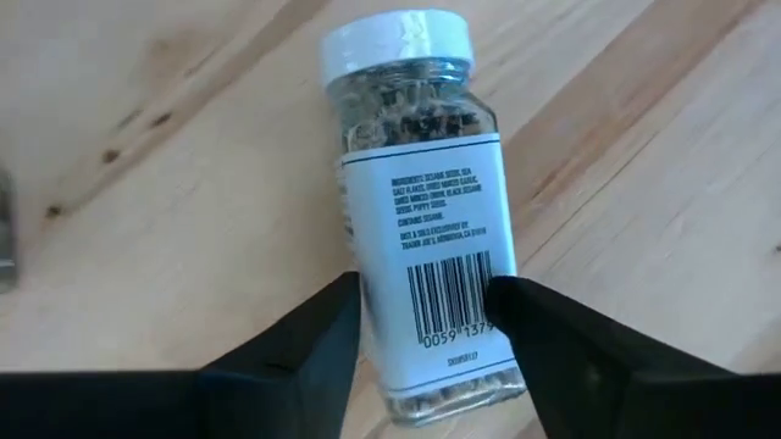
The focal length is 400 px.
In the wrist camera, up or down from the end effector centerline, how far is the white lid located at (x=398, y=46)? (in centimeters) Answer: Viewed through the wrist-mounted camera, the white lid located at (x=398, y=46) is displaced vertically from the gripper's boresight by 6.2 centimetres up.
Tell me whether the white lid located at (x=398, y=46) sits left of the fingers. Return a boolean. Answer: True
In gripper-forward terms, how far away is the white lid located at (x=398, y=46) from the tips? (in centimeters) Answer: The axial distance from the jaws to the white lid located at (x=398, y=46) is 1.3 centimetres.
